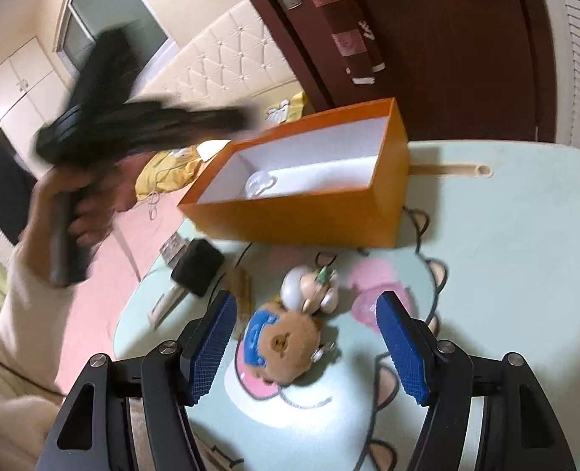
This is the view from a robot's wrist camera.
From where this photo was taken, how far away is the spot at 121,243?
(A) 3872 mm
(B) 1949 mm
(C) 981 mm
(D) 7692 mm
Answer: C
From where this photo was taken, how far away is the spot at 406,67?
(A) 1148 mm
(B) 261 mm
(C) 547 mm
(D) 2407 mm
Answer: C
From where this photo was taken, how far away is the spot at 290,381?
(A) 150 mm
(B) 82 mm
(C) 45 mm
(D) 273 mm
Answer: A
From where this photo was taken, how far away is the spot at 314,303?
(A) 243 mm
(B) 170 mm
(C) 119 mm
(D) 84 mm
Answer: B
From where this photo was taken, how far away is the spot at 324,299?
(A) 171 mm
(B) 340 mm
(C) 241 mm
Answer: A
